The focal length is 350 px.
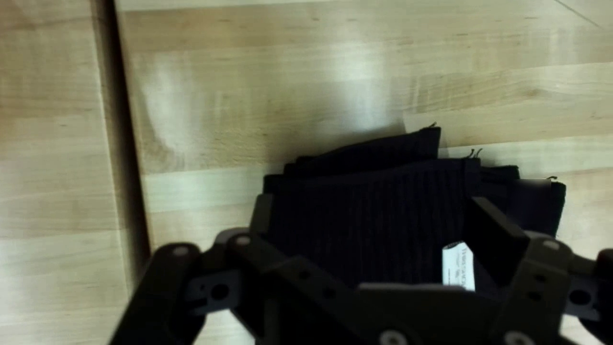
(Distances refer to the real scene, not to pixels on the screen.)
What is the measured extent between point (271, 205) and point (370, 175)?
8.8 centimetres

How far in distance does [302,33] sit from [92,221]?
187mm

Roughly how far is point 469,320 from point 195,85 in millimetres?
206

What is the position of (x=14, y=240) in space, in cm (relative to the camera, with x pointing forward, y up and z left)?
(23.2, -4.4, 19.3)

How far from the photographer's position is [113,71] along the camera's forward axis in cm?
22.7

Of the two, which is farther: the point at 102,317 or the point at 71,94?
the point at 102,317

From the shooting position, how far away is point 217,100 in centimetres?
23.3

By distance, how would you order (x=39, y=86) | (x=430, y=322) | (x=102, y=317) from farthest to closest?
(x=102, y=317) > (x=39, y=86) > (x=430, y=322)

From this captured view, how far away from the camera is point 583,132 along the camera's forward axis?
0.266 meters

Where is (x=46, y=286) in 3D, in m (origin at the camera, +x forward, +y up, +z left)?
(0.238, -0.076, 0.177)

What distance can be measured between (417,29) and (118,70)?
0.201m

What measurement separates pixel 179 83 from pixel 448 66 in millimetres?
184

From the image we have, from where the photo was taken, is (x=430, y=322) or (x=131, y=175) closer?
(x=430, y=322)

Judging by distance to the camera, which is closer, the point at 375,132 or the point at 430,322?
the point at 430,322

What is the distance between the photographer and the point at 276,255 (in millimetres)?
109

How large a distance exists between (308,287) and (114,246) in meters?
0.203

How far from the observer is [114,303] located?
245 millimetres

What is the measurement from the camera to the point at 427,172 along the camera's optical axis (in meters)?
0.221

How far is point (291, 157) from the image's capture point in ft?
0.799

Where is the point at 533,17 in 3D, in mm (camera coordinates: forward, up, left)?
(248, 111, -159)

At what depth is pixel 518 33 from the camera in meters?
0.248

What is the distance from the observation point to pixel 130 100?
22.9 cm

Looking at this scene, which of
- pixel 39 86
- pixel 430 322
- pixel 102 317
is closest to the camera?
pixel 430 322
